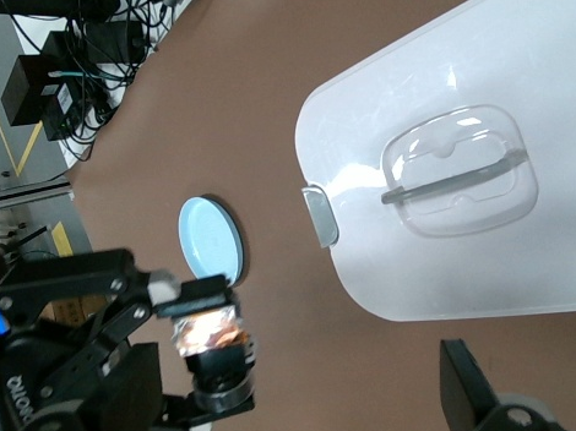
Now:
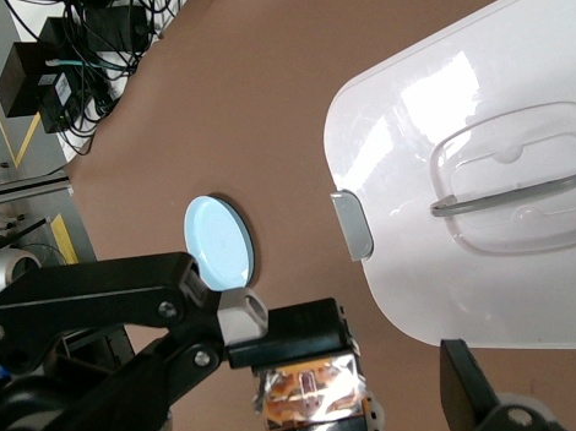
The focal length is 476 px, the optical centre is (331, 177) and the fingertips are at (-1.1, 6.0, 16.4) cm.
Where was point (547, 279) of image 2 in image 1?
[478, 257]
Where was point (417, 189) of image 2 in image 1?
[372, 182]
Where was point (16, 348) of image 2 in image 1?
[20, 312]
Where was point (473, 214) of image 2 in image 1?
[417, 201]
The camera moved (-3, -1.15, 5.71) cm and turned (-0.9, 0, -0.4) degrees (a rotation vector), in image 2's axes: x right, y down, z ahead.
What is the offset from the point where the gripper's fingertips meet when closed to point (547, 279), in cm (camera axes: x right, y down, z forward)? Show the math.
Match in image 1: (478, 257)
Lens distortion: small
With the camera's turn undone = (478, 257) rotated by (0.9, 0, 0.4) degrees = (477, 250)
Shift in x = 477 - 547 = -70 px
Pixels from centre = 477 - 331 = 146 px
Depth = (focal length × move right - pixels from centre × move ahead) / shift = (476 × (-3) - 146 × 5.71) / (-70) = (-1428 - 833.66) / (-70) = -2261.66 / (-70) = 32.3 cm
Right of the camera ≈ 14.8 cm
Down from the camera ≈ 7.0 cm
From the fingertips = (right, down, depth) - fingertips = (14.8, 7.0, 32.3) - (-1.1, 6.0, 16.4) = (15.9, 1.0, 15.9) cm
Between the fingers? no
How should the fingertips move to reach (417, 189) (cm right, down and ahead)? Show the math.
Match in image 1: (372, 182)
Lens distortion: small
With the camera's turn undone = (372, 182) rotated by (0.9, 0, 0.4) degrees = (372, 175)
Shift in x = 372 - 417 = -45 px
Pixels from centre = 372 - 331 = 41 px
Depth = (focal length × move right - pixels from centre × move ahead) / shift = (476 × (-3) - 41 × 5.71) / (-45) = (-1428 - 234.11) / (-45) = -1662.11 / (-45) = 36.9 cm
Right of the camera = (x - centre x) × depth / focal length = (417 - 331) × 36.9 / 476 = 6.7 cm
Down from the camera = (y - centre y) × depth / focal length = (189 - 177) × 36.9 / 476 = 0.9 cm
From the fingertips = (right, down, depth) - fingertips = (6.7, 0.9, 36.9) - (-1.1, 6.0, 16.4) = (7.8, -5.1, 20.5) cm
Between the fingers? no
